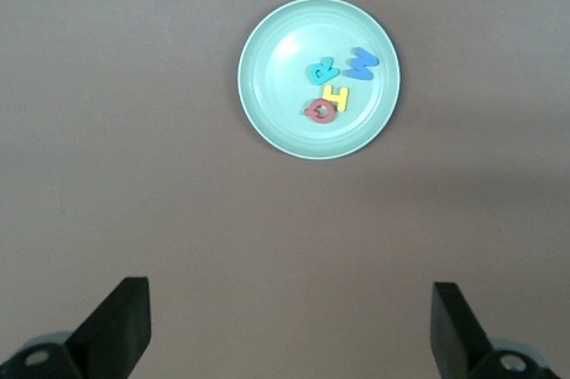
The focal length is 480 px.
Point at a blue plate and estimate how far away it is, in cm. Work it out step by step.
Position in the image: (315, 45)
Endpoints: (238, 78), (398, 78)
Size in pixels = 398 - 238 = 160 px
Real size: about 19.8 cm
Depth = focal length * real size / size in pixels = 480 * 19.8 / 160 = 59.4 cm
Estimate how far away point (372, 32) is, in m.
0.588
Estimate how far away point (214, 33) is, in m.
0.605
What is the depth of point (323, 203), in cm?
63.7
